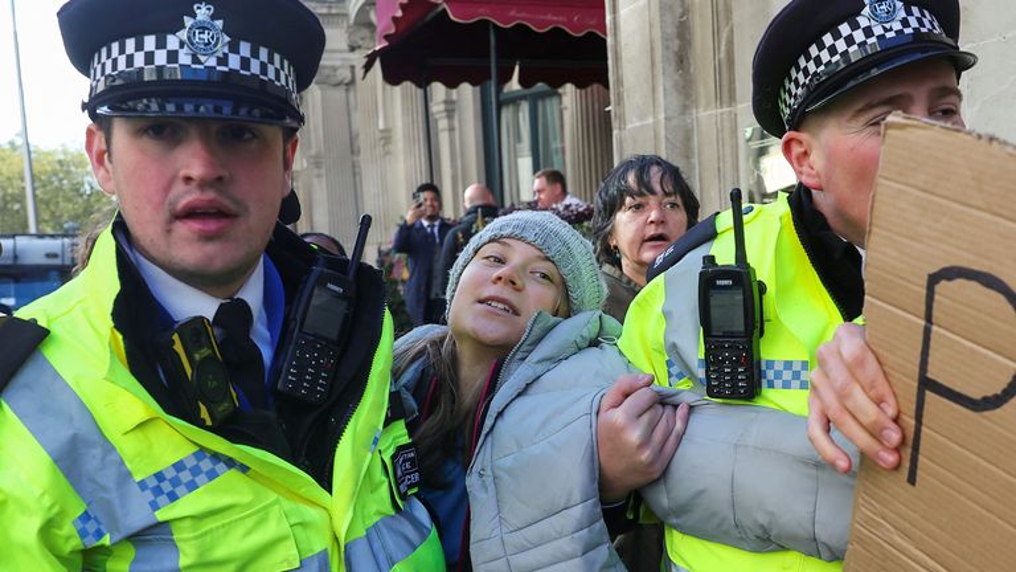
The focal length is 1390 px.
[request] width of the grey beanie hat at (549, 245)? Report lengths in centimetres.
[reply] I'd estimate 18.0 centimetres.
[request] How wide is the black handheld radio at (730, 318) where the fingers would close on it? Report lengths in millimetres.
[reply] About 66 millimetres across.
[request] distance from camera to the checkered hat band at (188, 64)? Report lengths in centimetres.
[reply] Close to 144.7 centimetres.
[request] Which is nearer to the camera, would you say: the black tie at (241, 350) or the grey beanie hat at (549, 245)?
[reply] The black tie is nearer the lens.
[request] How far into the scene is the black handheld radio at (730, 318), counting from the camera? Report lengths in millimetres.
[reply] Looks like 1449 millimetres.
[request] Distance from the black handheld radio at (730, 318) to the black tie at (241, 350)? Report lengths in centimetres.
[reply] Around 53.5 centimetres, point to point.
